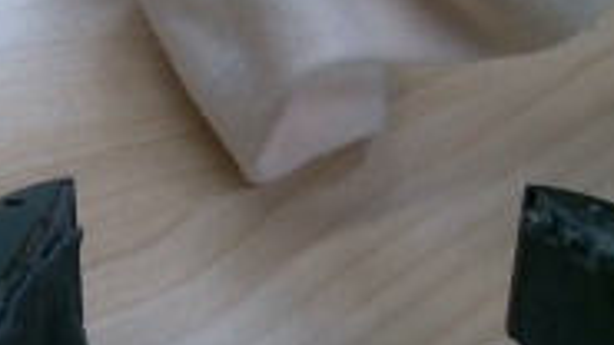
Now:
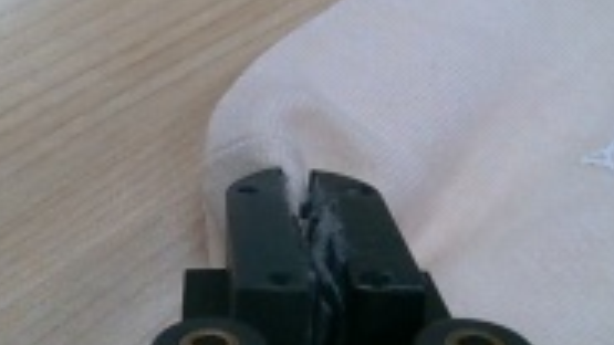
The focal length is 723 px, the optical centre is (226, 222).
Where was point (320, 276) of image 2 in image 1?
on the gripper
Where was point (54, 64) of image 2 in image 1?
out of view
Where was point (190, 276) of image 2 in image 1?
on the gripper
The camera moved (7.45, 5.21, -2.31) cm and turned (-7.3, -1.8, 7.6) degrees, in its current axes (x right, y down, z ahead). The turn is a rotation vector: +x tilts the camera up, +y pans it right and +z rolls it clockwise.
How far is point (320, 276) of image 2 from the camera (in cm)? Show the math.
Same point in image 1: it moves with the camera, so can't triangulate
Depth by eye ≈ 8.8 cm
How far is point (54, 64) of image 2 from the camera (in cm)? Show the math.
Same point in image 1: out of view, so can't triangulate
Depth by eye ≈ 14.1 cm
